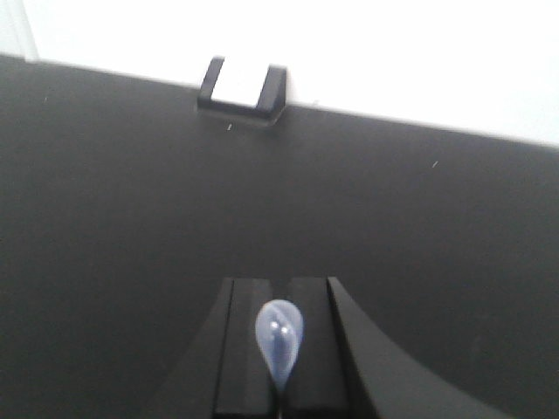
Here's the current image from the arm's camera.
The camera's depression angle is 40 deg.
